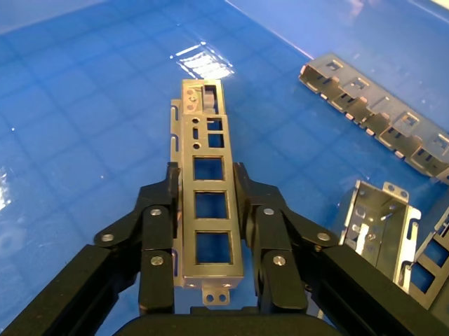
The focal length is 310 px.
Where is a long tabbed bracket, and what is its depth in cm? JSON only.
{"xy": [419, 143], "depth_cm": 20.1}
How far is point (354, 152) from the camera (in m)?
0.21
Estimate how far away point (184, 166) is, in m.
0.17
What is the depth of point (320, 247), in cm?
10.1
